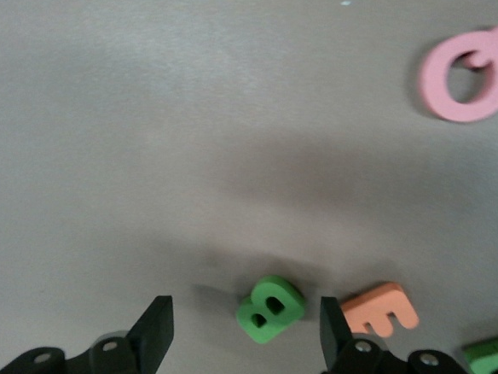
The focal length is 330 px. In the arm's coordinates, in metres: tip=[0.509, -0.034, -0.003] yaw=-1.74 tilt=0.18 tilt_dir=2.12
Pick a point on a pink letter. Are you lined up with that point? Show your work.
Pink letter: at (470, 72)
Spot straight below the gripper: (245, 321)
Offset right in the picture ≈ 0.093 m
Offset up in the picture ≈ 0.114 m
Picture right, in the arm's axes = (cos(yaw), sin(yaw)) = (cos(-1.74), sin(-1.74)) = (-0.168, -0.986)
Picture up, in the arm's axes = (-sin(yaw), cos(yaw)) = (0.986, -0.168)
Move = offset right · picture right + offset up · picture up = 0.093 · (-0.168, -0.986) + 0.114 · (0.986, -0.168) = (0.097, -0.111) m
Goal = tip + move = (0.509, -0.034) + (0.097, -0.111) = (0.606, -0.145) m
Length of the move = √(0.097² + (-0.111)²) = 0.147 m
Lined up (within 0.02 m)? 0.147 ≥ 0.02, so no
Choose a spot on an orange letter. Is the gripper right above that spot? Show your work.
Orange letter: at (381, 308)
Spot straight below the gripper: (245, 321)
Offset right in the picture ≈ 0.064 m
Offset up in the picture ≈ 0.013 m
Picture right, in the arm's axes = (cos(yaw), sin(yaw)) = (cos(-1.74), sin(-1.74)) = (-0.168, -0.986)
Picture up, in the arm's axes = (-sin(yaw), cos(yaw)) = (0.986, -0.168)
Move = offset right · picture right + offset up · picture up = 0.064 · (-0.168, -0.986) + 0.013 · (0.986, -0.168) = (0.002, -0.065) m
Goal = tip + move = (0.509, -0.034) + (0.002, -0.065) = (0.511, -0.099) m
Length of the move = √(0.002² + (-0.065)²) = 0.065 m
Lined up (within 0.02 m)? 0.065 ≥ 0.02, so no
